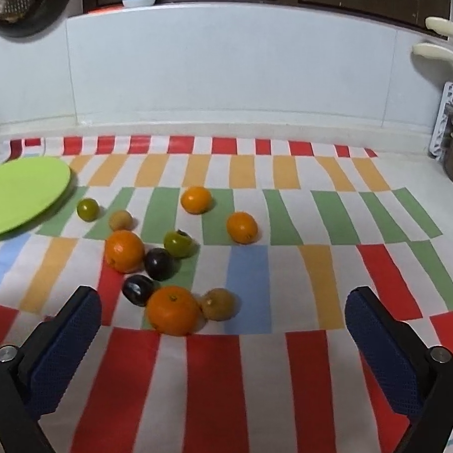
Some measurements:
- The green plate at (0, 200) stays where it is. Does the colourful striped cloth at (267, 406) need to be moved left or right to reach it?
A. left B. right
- A. left
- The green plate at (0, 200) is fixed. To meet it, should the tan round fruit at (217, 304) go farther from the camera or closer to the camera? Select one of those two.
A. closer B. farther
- B. farther
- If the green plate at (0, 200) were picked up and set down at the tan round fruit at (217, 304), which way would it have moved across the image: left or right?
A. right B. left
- A. right
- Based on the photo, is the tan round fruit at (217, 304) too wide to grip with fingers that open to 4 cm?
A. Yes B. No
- B. No
